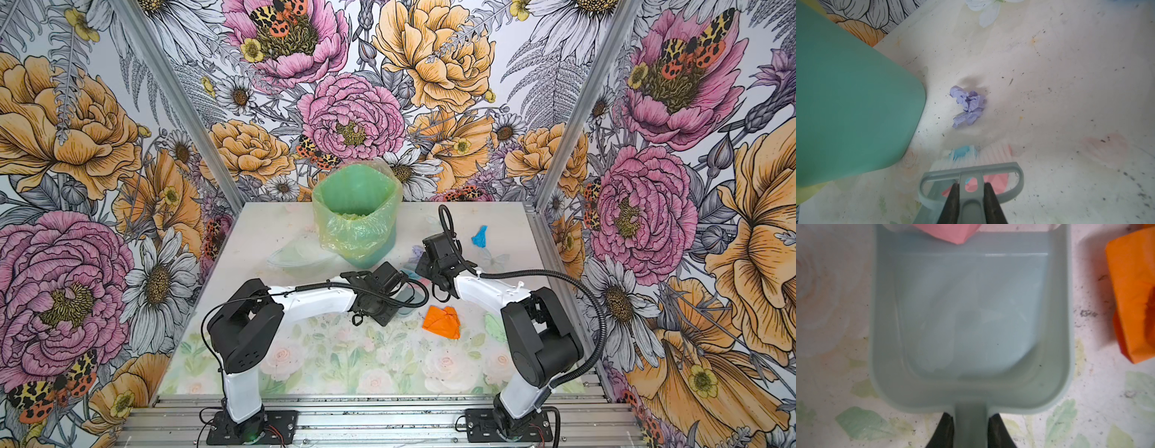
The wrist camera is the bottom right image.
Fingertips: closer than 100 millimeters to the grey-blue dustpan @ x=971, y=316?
Yes.
